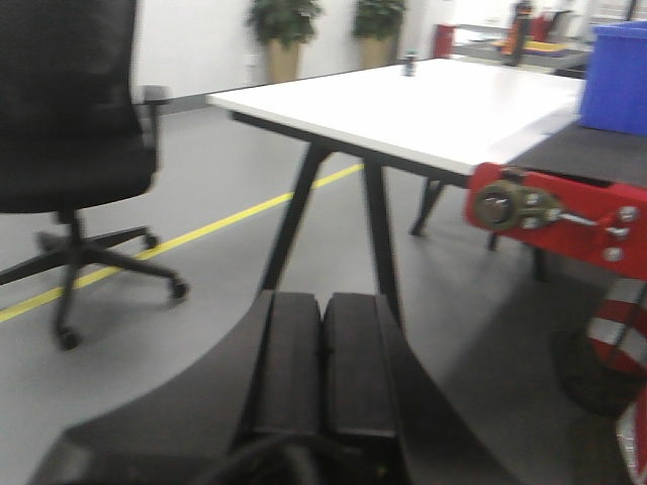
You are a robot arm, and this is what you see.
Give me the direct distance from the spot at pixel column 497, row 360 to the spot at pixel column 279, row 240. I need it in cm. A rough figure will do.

about 76 cm

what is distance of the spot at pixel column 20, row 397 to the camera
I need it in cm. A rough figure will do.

about 120 cm

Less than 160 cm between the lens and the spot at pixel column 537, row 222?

yes

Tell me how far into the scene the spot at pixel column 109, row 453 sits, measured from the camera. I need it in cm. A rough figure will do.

about 6 cm

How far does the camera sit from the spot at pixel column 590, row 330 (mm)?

about 1510 mm

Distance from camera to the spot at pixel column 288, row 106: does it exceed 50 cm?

yes

